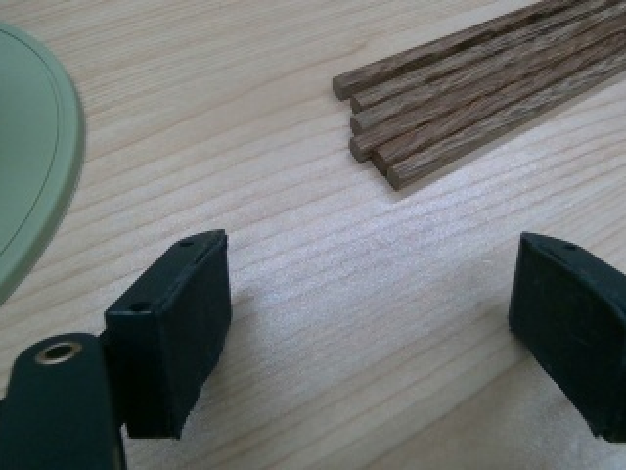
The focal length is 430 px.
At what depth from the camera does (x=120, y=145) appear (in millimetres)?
134

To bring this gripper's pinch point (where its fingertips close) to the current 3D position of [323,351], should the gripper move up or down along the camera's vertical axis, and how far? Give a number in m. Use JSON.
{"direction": "down", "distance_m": 0.020}

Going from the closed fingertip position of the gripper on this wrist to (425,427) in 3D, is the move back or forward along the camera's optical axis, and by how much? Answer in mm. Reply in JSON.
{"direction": "back", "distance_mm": 22}

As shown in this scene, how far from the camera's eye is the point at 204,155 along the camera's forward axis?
13.1cm

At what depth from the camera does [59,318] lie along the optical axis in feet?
0.35

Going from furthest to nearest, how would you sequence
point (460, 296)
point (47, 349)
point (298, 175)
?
1. point (298, 175)
2. point (460, 296)
3. point (47, 349)

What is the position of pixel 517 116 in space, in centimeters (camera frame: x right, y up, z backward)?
(6.3, 3.6, -12.8)

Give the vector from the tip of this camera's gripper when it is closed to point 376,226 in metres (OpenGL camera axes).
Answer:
(0.004, 0.010, -0.004)

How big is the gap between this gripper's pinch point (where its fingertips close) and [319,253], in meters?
0.01

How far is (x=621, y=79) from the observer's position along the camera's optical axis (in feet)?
0.47

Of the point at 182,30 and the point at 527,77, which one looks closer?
the point at 527,77

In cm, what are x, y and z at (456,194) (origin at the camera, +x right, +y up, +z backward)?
(4.2, 1.2, -12.1)

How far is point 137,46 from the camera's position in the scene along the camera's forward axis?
158 mm

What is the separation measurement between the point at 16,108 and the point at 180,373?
4.57 inches

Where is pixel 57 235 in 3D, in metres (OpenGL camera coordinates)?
(-0.070, 0.000, -0.118)

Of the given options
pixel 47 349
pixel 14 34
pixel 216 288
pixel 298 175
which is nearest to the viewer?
pixel 47 349

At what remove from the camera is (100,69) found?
0.15 m

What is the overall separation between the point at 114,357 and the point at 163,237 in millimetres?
55

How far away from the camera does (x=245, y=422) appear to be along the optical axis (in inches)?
3.68

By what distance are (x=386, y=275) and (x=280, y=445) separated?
4.7cm

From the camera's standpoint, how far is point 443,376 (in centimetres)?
9.6

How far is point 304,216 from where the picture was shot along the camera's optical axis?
11.9 centimetres

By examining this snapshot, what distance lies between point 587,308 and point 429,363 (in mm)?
40

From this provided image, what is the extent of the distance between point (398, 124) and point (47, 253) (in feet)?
0.34

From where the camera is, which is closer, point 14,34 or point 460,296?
point 460,296

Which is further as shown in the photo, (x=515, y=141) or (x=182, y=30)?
(x=182, y=30)

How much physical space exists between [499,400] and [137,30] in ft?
0.56
